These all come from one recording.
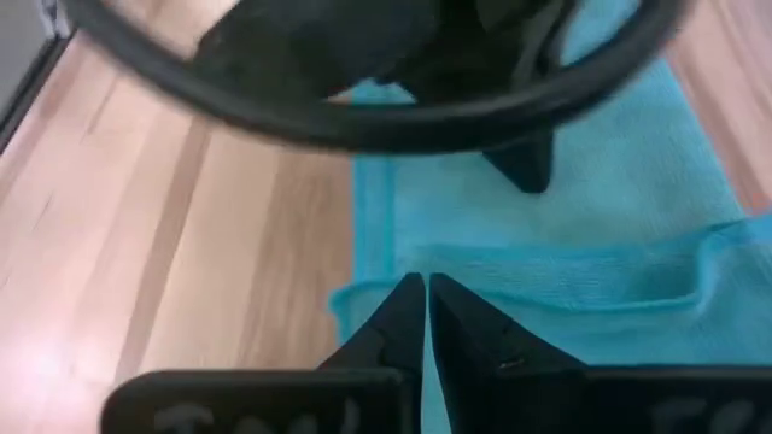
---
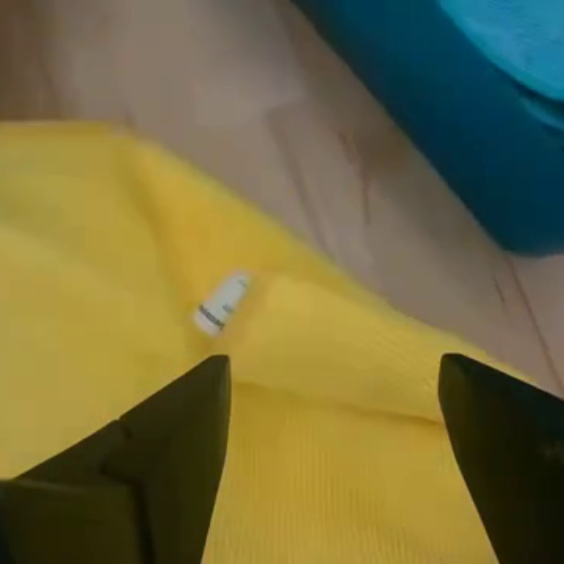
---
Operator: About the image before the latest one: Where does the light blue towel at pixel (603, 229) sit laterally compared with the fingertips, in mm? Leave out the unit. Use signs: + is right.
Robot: +77
